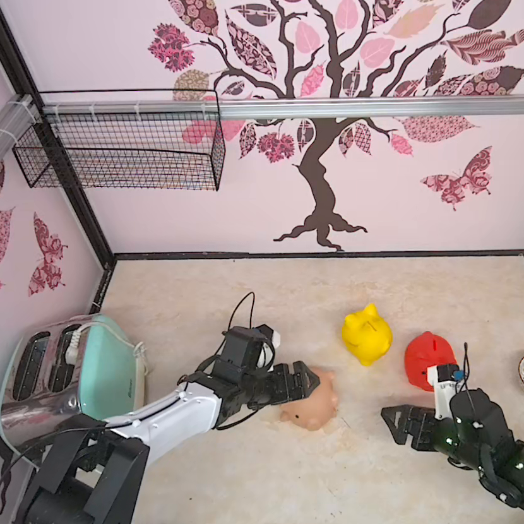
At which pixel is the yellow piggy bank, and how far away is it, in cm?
(365, 332), 96.9 cm
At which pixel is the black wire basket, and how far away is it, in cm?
(105, 153), 123.3 cm
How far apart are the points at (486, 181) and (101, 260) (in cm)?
102.4
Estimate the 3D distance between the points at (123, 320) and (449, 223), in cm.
86.8
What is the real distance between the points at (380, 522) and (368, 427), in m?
0.178
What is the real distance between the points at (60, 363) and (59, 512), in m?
0.434
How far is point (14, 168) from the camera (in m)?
0.844
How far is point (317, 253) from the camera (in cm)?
127.5
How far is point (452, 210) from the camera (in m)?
1.204
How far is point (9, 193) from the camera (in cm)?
84.8
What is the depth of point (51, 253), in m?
1.019
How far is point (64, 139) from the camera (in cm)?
97.6
